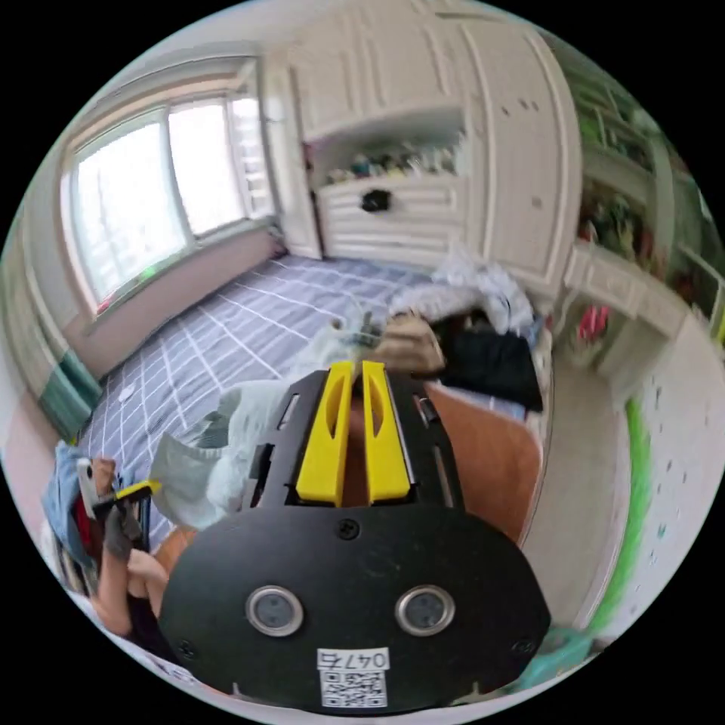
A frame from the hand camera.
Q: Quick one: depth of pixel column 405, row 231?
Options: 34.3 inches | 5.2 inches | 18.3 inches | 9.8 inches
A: 34.3 inches
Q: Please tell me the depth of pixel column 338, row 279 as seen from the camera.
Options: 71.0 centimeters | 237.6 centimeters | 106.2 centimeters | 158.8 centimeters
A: 106.2 centimeters
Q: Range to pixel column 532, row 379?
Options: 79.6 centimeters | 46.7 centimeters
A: 46.7 centimeters
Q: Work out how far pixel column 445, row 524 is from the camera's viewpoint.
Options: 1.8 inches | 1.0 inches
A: 1.8 inches
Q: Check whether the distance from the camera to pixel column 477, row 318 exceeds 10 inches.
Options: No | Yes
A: Yes
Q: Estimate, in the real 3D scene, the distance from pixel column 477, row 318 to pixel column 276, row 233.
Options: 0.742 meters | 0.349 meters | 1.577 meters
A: 1.577 meters
